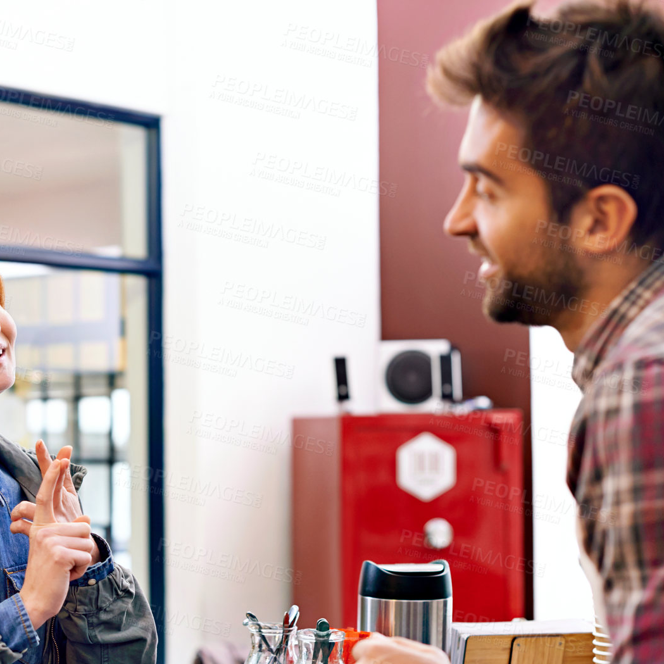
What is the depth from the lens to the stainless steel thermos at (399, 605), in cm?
173.2
